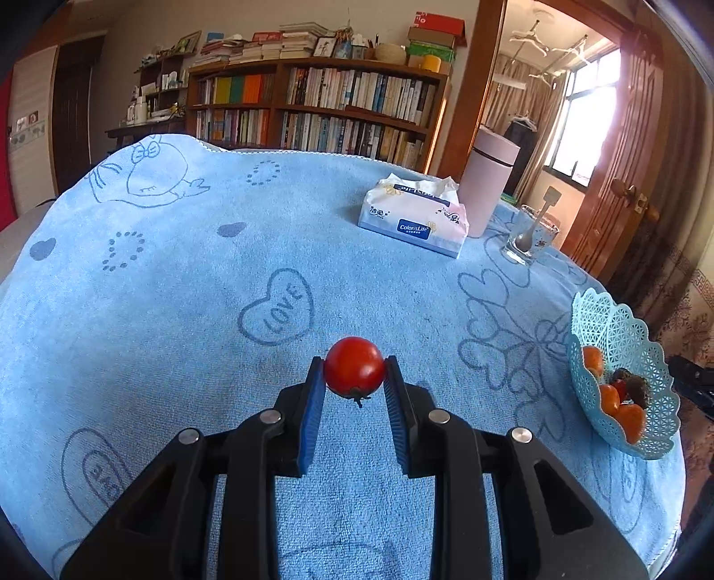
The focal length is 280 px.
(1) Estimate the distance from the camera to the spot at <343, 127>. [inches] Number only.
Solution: 44.7
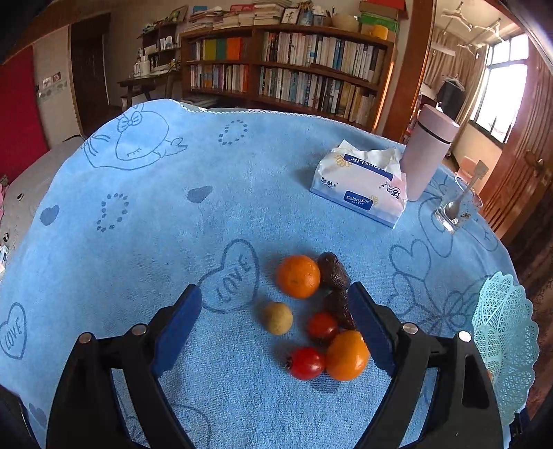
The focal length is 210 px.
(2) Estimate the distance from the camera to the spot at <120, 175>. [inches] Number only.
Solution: 9.7
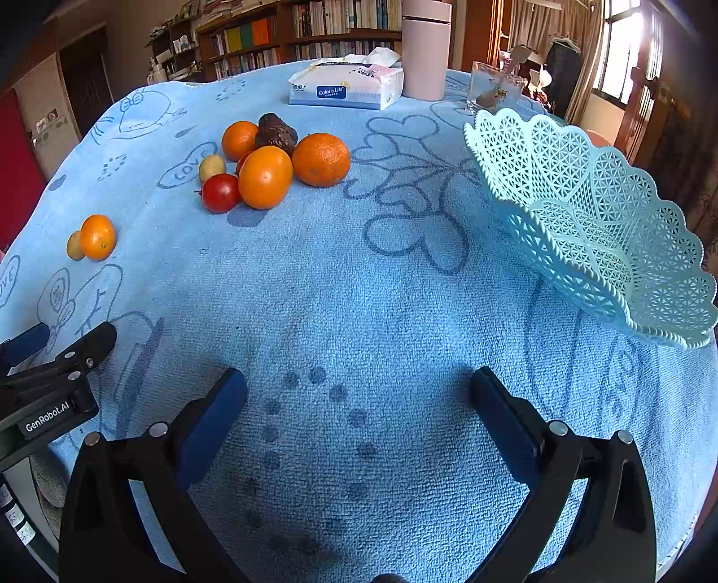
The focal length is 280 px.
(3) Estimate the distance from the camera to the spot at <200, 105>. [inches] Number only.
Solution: 13.4
